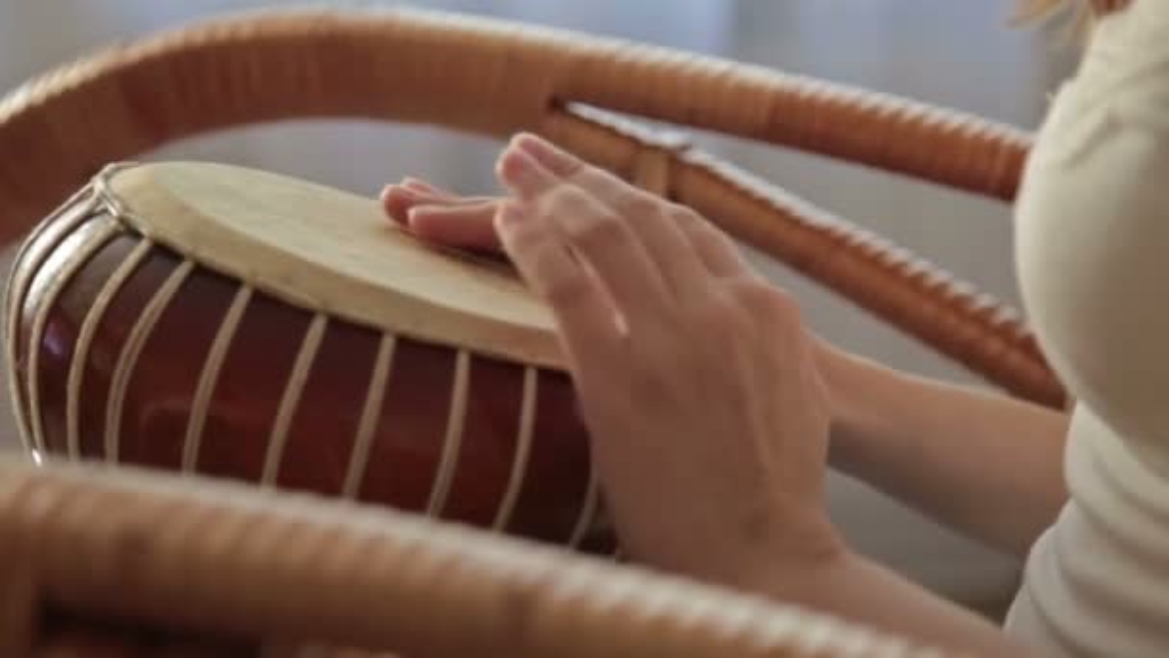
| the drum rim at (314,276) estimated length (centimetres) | 18.9 |
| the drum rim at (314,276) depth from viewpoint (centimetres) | 110.7 |
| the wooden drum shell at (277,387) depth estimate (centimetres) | 108.3 |
